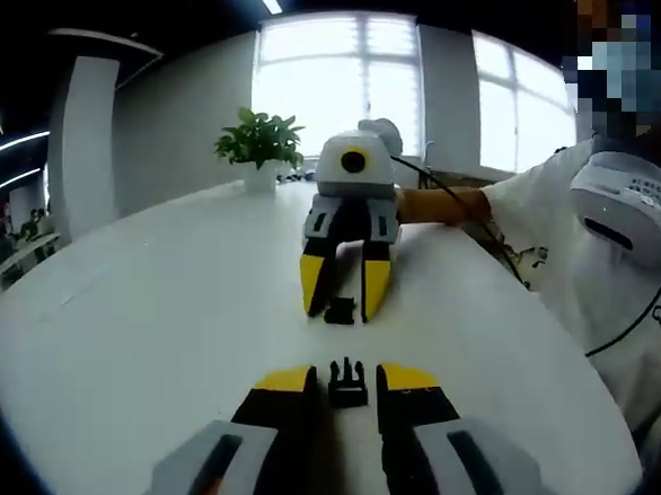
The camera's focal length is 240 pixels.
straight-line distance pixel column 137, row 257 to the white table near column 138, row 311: 19.0 centimetres
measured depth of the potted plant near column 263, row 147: 86.0 centimetres
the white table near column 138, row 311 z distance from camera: 16.7 centimetres
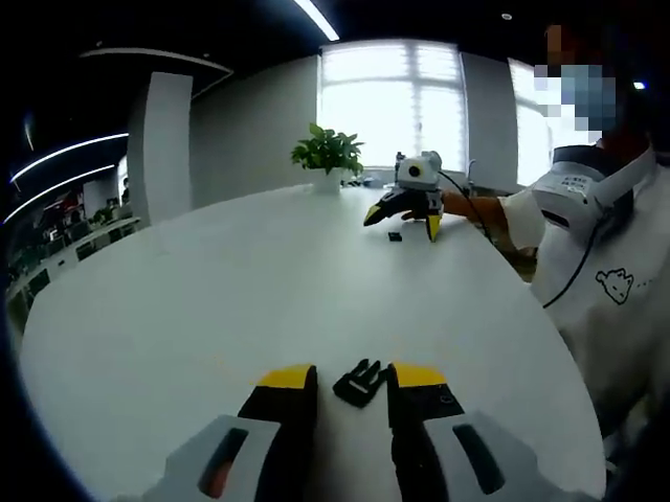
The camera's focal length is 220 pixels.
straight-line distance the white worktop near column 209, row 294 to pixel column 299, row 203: 58.9 centimetres
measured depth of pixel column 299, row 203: 73.8 centimetres
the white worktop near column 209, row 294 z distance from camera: 20.0 centimetres
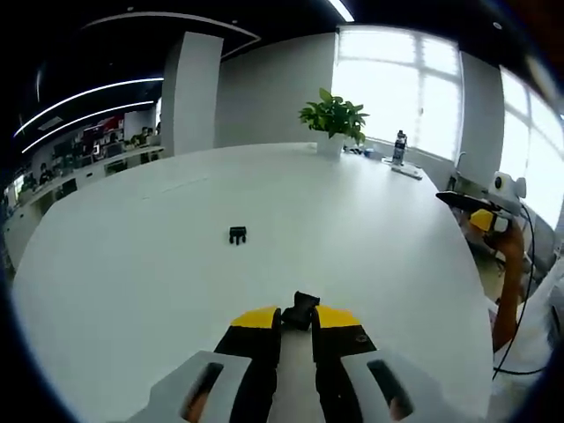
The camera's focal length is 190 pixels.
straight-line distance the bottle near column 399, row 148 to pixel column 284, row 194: 108.6 centimetres
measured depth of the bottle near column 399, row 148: 101.1 centimetres
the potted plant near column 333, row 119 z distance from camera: 82.9 centimetres
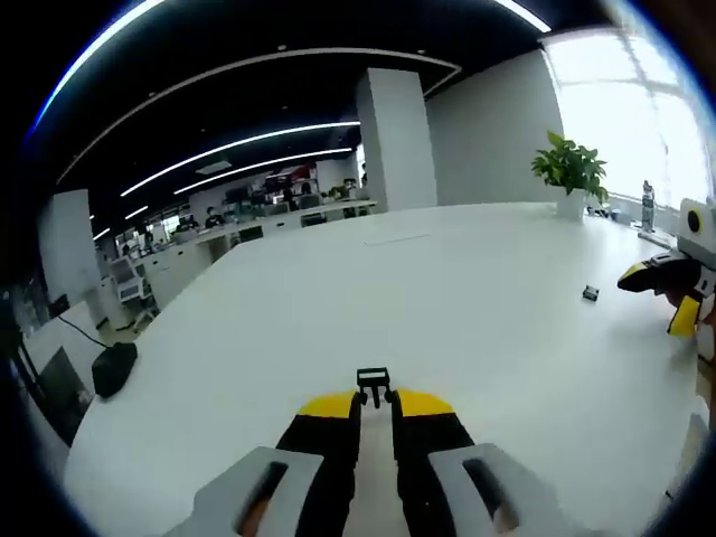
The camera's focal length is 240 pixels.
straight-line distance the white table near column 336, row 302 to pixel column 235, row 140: 493.6 centimetres
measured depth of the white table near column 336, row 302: 26.6 centimetres
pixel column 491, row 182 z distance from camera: 251.7 centimetres
